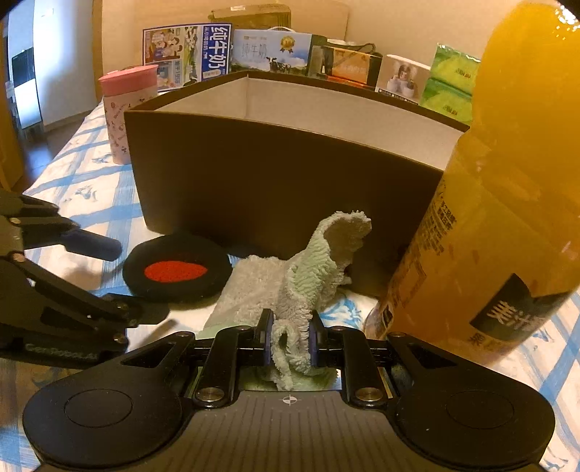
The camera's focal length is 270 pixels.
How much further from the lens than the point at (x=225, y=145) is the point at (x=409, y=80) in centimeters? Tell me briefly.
The point at (x=409, y=80) is farther by 32.7 cm.
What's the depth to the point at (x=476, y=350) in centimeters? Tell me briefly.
About 9.1 cm from the camera.
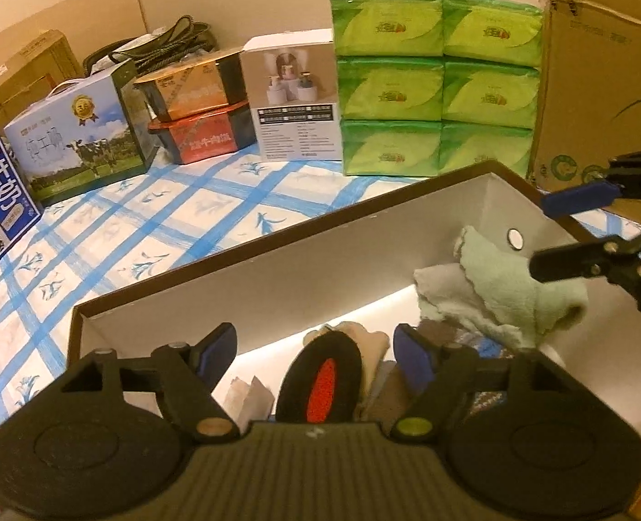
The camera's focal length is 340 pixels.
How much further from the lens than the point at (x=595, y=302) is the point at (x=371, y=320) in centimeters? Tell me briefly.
The point at (x=371, y=320) is farther by 10.9 cm.
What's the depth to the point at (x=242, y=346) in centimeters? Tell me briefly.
About 27.6 cm from the camera.
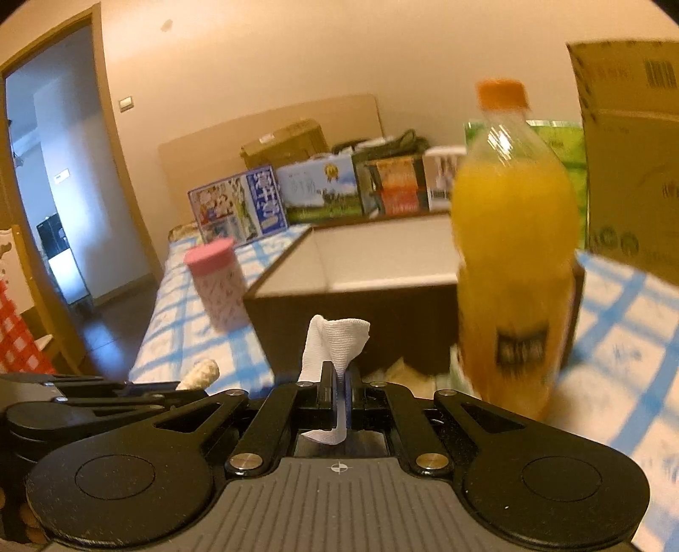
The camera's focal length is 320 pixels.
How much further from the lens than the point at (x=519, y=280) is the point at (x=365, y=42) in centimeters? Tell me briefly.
The point at (x=365, y=42) is farther by 137.1 cm.
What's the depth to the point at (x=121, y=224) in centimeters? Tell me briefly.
About 232.3 cm from the camera.
